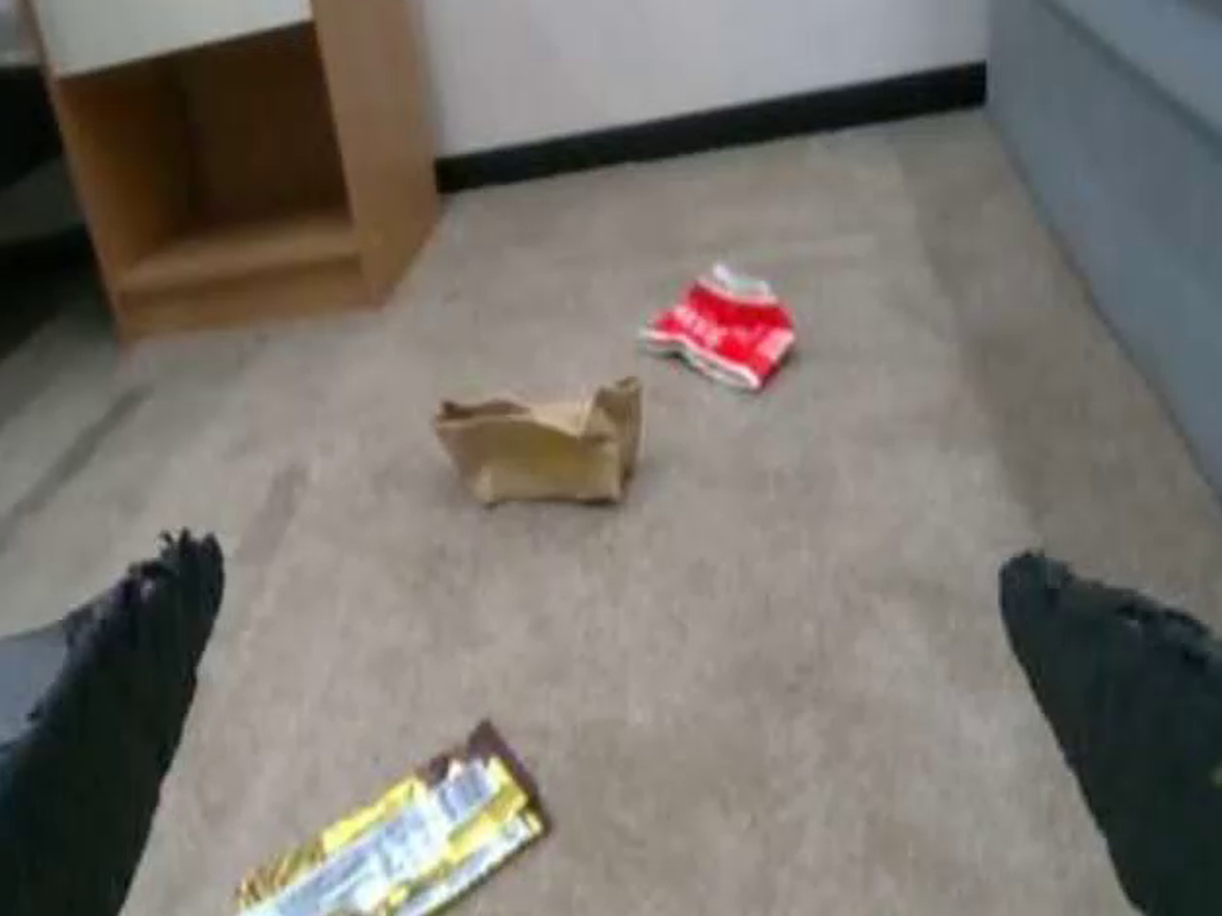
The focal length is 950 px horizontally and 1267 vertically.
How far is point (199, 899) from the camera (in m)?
0.58
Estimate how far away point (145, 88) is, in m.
1.40
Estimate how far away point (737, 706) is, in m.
0.61
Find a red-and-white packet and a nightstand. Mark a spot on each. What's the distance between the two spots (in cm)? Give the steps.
Red-and-white packet: at (727, 326), depth: about 97.5 cm
Nightstand: at (221, 20), depth: about 115.7 cm
Difference across the image: about 66.4 cm
Depth difference = 115.7 - 97.5 = 18.2 cm
Total distance = sqrt(difference across the image^2 + depth difference^2) = sqrt(66.4^2 + 18.2^2) = 68.8 cm
